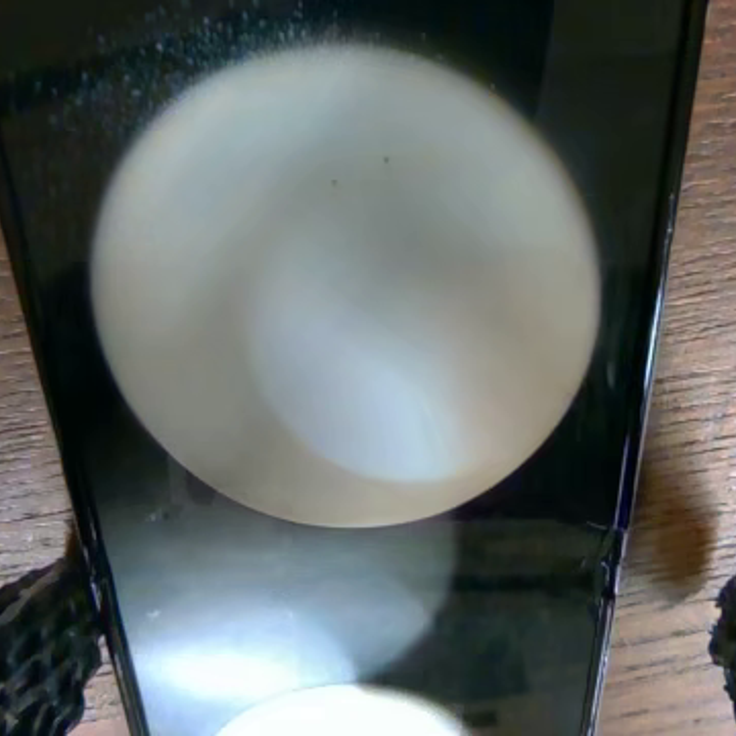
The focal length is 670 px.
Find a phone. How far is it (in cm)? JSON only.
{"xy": [448, 610], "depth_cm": 9.6}
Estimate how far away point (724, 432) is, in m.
0.09
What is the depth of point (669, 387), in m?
0.09
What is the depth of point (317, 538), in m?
0.09
